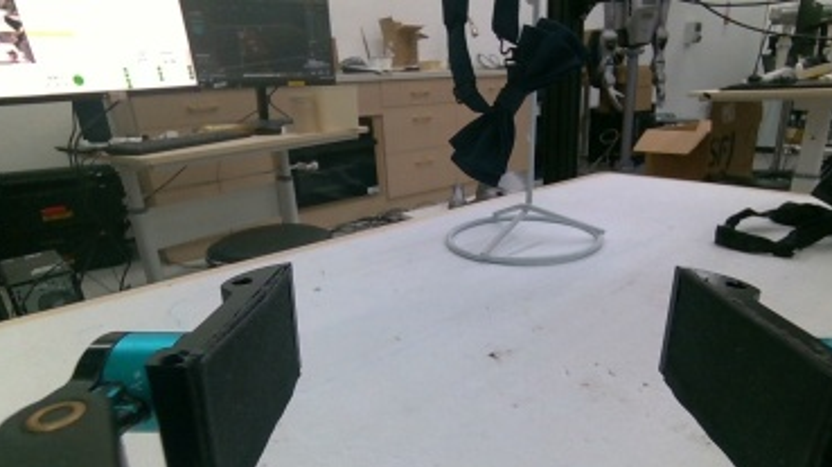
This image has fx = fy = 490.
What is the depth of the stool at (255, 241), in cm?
124.3
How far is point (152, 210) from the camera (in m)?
1.628
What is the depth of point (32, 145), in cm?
240.1
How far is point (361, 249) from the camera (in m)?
0.429
